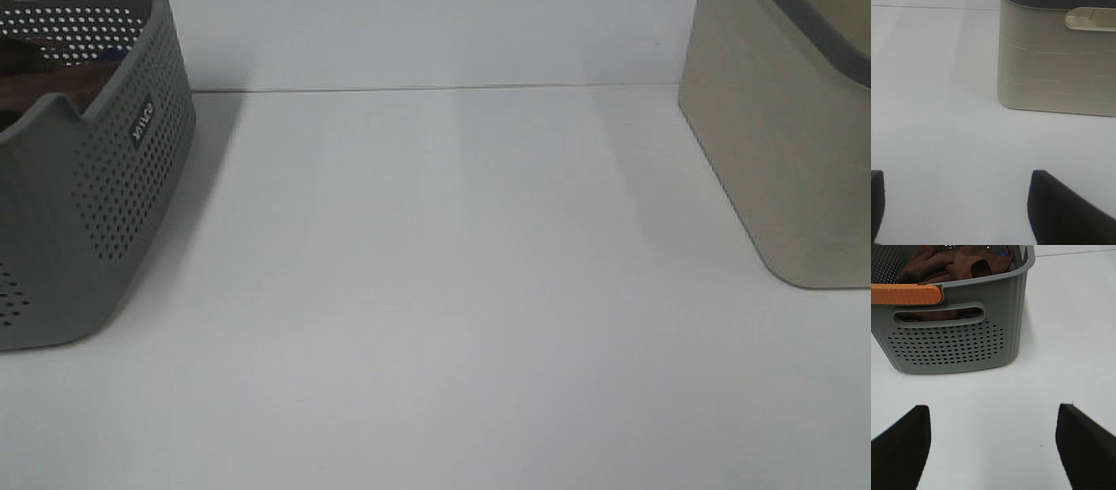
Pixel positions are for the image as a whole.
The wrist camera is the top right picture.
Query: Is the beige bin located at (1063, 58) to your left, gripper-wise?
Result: No
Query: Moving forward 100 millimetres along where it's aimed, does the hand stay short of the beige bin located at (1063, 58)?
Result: Yes
